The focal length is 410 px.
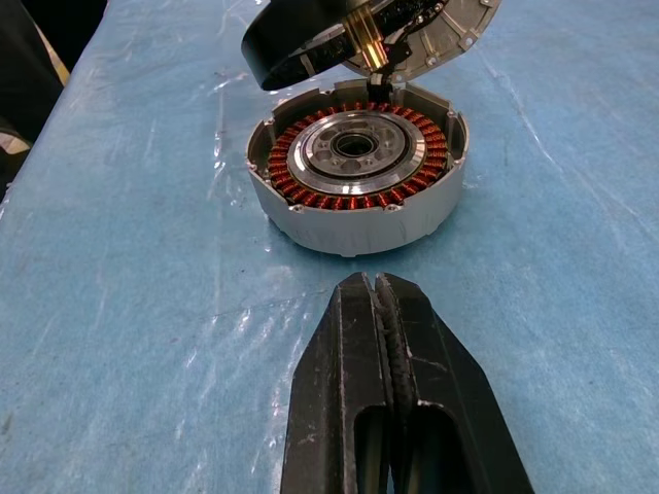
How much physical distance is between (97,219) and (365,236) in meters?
0.144

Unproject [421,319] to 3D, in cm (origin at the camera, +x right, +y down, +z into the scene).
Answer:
(1.8, 1.3, 7.4)

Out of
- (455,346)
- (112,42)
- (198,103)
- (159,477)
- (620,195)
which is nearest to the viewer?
(455,346)

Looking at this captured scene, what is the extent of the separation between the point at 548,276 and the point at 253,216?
0.421 ft

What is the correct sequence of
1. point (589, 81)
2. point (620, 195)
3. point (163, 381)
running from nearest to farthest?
point (163, 381)
point (620, 195)
point (589, 81)

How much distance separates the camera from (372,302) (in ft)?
0.264

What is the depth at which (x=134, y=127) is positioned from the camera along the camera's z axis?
26.5cm

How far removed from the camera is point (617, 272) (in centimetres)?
15.0

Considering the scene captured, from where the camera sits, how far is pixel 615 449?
11.5 centimetres

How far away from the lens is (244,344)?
15.2 centimetres

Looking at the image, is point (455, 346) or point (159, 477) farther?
point (159, 477)

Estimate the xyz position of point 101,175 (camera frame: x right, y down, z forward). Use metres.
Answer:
(-0.129, -0.043, 0.234)

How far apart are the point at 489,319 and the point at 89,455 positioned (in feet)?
0.471

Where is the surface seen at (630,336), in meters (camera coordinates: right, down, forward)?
(0.102, 0.029, 0.134)

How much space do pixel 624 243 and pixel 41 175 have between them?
0.304 meters

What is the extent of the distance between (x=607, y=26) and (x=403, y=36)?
0.182 m

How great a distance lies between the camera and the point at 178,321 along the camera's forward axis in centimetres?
16.2

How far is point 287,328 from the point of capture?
15.4cm

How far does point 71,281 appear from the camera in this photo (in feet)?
0.601

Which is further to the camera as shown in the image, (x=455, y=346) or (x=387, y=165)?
(x=387, y=165)

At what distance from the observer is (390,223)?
0.151 m

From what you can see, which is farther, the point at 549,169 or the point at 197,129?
the point at 197,129

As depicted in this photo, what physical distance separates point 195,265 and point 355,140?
0.091 meters
